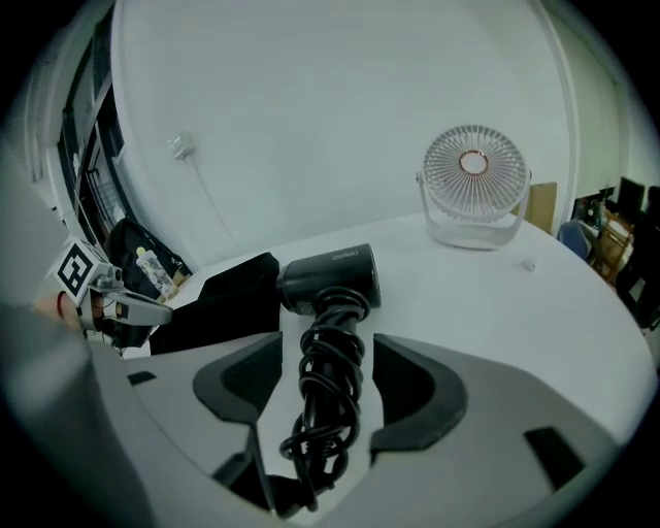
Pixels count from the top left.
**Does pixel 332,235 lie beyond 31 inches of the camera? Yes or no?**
no

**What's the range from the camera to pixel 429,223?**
10 inches

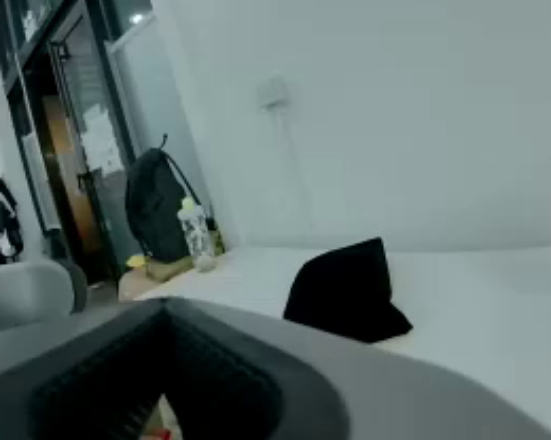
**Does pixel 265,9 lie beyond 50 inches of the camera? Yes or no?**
no

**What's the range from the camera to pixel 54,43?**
86 inches

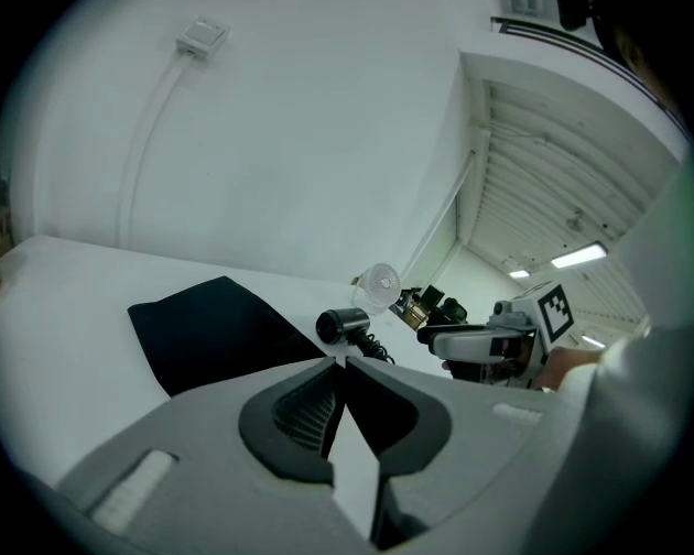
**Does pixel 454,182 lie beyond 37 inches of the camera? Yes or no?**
yes

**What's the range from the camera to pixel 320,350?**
12 inches

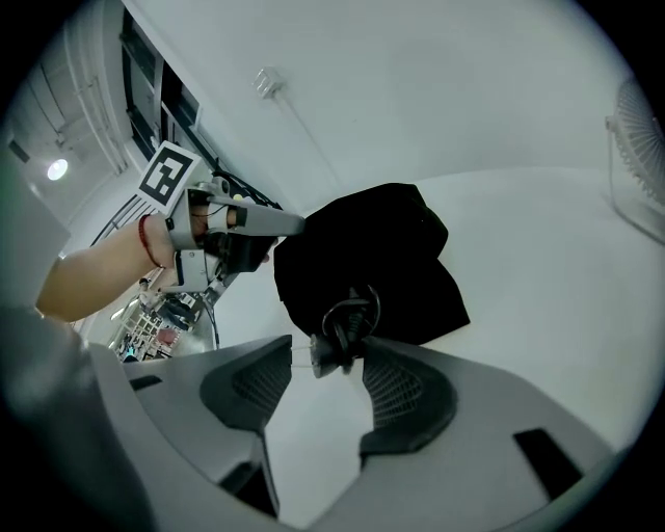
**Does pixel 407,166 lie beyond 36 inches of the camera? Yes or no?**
no

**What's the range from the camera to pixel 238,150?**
24 inches

